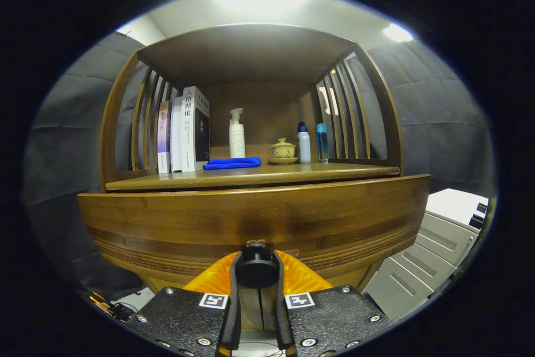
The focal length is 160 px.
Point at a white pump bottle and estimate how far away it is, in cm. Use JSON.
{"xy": [237, 134], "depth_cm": 42.6}
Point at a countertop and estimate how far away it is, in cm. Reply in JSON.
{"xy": [252, 176], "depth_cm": 19.7}
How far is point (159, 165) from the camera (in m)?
0.382
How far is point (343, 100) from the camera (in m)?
0.354
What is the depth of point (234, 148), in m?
0.435
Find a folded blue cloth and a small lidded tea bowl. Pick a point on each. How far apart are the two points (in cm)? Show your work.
Folded blue cloth: pixel (233, 162), depth ≈ 39.8 cm
Small lidded tea bowl: pixel (282, 151), depth ≈ 42.6 cm
Offset in the image plane ≈ 13.4 cm
Depth offset = 42.6 - 39.8 = 2.8 cm
Distance = sqrt(offset in the image plane^2 + depth offset^2) = sqrt(13.4^2 + 2.8^2) = 13.7 cm
